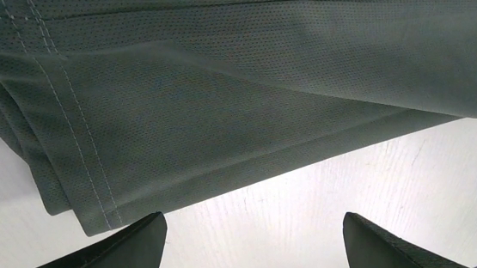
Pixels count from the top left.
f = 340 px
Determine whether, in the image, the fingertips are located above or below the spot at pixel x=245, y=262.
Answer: Above.
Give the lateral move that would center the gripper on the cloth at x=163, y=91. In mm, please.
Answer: Left by 41 mm.
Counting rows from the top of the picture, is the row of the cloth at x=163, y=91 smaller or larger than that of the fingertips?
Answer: Smaller.
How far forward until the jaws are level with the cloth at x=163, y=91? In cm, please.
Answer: 4.7 cm.
